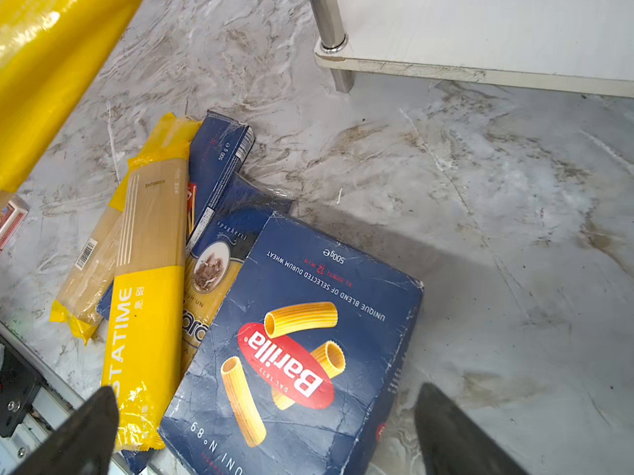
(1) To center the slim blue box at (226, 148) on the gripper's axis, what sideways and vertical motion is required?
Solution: left: 5.3 cm and down: 3.5 cm
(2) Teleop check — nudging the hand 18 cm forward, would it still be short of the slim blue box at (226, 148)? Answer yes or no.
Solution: yes
